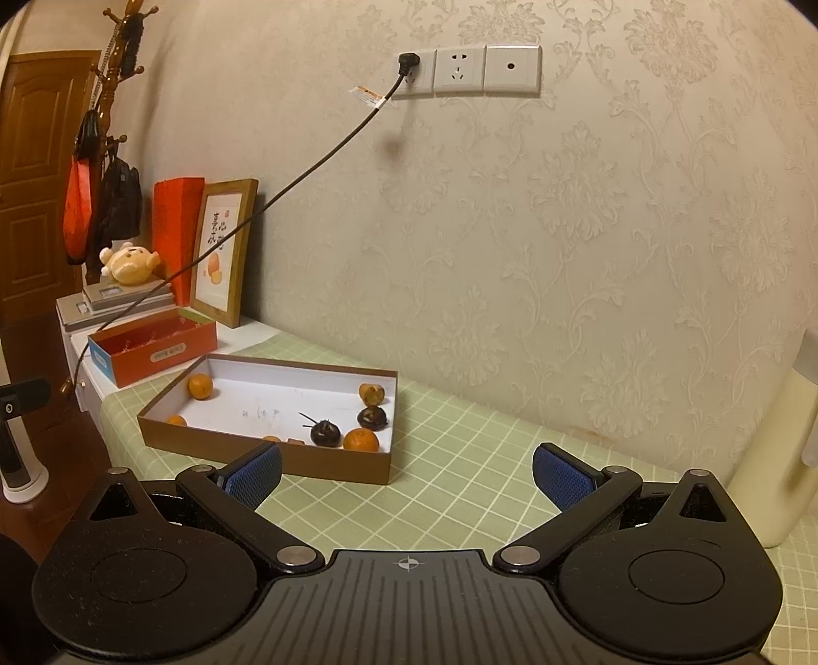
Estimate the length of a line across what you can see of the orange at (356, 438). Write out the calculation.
True span ≈ 4.1 cm
Edge pixels: (344, 438), (378, 440)
Span in pixels = sqrt((378 - 344)^2 + (440 - 438)^2) = 34 px
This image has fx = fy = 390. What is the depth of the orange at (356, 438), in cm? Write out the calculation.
Distance = focal length * true span / span in pixels = 390 * 4.1 / 34 = 47.0 cm
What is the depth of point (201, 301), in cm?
91.6
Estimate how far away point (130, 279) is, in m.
0.883
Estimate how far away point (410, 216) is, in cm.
61.5
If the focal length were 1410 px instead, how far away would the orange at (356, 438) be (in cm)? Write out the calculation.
Distance = focal length * true span / span in pixels = 1410 * 4.1 / 34 = 170.0 cm
